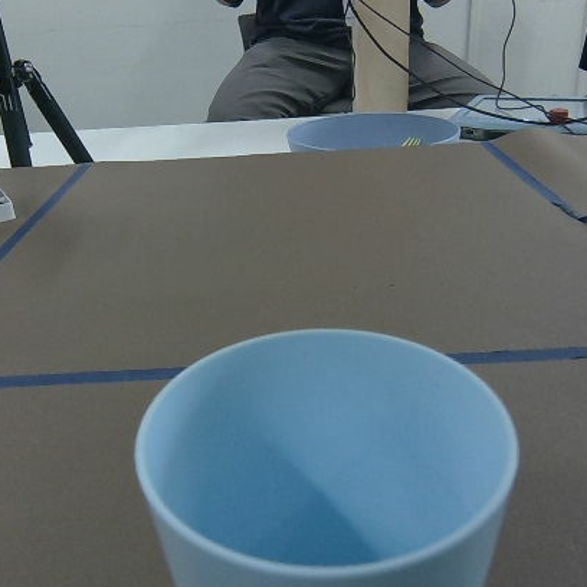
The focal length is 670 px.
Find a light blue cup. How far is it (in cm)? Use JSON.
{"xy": [327, 472], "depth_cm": 18.0}
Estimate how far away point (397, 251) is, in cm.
43.7
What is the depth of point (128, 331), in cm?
35.9
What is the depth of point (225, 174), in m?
0.61
